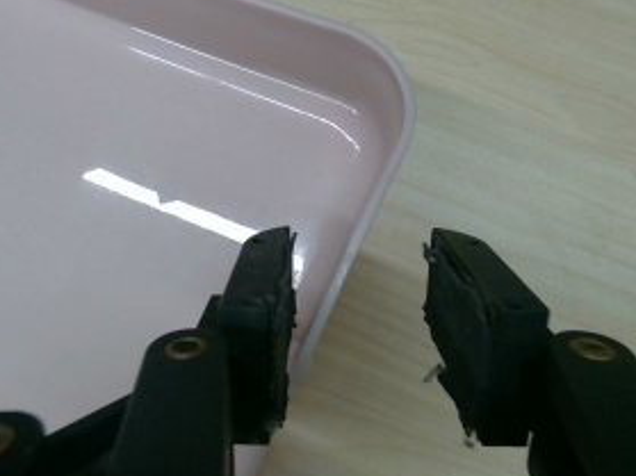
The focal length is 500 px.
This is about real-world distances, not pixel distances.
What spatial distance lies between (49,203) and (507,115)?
20.2 centimetres

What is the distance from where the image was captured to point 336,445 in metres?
0.198

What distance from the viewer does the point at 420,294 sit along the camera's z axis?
20.6 centimetres

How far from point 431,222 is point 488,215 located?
2.4cm

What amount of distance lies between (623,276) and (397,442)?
113 mm

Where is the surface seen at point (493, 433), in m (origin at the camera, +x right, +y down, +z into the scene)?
(0.027, 0.030, 0.075)

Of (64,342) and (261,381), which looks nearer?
(261,381)

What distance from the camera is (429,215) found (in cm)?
21.2

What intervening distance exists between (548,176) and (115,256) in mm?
185

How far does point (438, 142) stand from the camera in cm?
21.8

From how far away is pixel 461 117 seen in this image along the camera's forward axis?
0.719 ft

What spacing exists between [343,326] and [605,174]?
128 mm

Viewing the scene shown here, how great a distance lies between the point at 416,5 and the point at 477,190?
0.308 feet

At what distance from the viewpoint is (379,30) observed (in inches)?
9.11

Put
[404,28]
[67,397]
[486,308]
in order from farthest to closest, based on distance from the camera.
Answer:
[404,28] → [67,397] → [486,308]

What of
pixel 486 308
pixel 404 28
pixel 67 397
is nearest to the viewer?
pixel 486 308

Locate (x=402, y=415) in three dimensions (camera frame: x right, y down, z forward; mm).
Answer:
(34, 71, 198)

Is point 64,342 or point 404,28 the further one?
point 404,28

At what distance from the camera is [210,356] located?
6.8 centimetres

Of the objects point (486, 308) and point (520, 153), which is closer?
point (486, 308)

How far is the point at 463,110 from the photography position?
0.720 ft

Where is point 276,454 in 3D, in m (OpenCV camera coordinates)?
(-0.016, 0.088, 0.200)

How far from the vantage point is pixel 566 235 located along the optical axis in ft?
0.671
